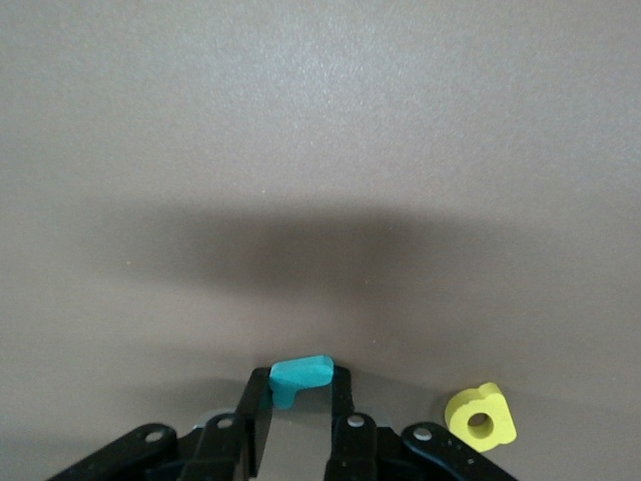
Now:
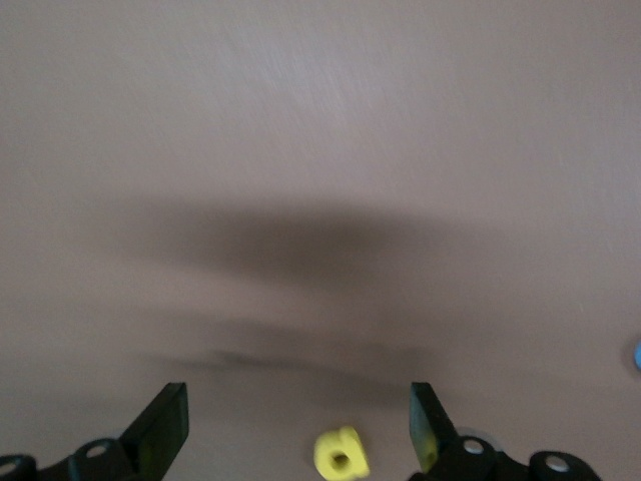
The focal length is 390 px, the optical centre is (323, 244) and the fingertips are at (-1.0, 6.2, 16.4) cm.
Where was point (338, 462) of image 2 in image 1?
[478, 426]
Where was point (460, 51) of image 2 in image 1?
out of view
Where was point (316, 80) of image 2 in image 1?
out of view
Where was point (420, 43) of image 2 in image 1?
out of view
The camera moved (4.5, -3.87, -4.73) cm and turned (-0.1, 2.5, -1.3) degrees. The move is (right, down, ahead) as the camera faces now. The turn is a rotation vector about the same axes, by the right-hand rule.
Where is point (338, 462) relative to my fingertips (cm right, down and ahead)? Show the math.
In image 1: (478, 426)
Lens distortion: small
With the camera's turn undone = (478, 426) rotated by (0.1, -2.5, 1.3) degrees = (454, 426)
Shift in x = 454 - 338 = 116 px
Pixels from centre = 454 - 323 = 131 px
Depth = (focal length × move right - pixels from centre × move ahead) / shift = (390 × 4.5 - 131 × (-4.73)) / 116 = (1755 - (-619.63)) / 116 = 2374.63 / 116 = 20.5 cm
Right of the camera = (x - centre x) × depth / focal length = (338 - 323) × 20.5 / 390 = 0.8 cm
Down from the camera = (y - centre y) × depth / focal length = (462 - 244) × 20.5 / 390 = 11.5 cm
From the fingertips = (right, down, depth) - fingertips = (0.8, 11.5, 20.5) - (-1.0, 6.2, 16.4) = (1.8, 5.3, 4.1) cm
If I closed now, would that point be between the fingertips? no
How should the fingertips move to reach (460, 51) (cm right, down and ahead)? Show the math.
In image 1: out of view, so can't triangulate
Depth by eye ≈ 16.5 cm
Right of the camera = (x - centre x) × depth / focal length = (460 - 323) × 16.5 / 390 = 5.8 cm
Down from the camera = (y - centre y) × depth / focal length = (51 - 244) × 16.5 / 390 = -8.2 cm
From the fingertips = (right, down, depth) - fingertips = (5.8, -8.2, 16.5) - (-1.0, 6.2, 16.4) = (6.8, -14.4, 0.1) cm
If I closed now, would that point be between the fingertips? no
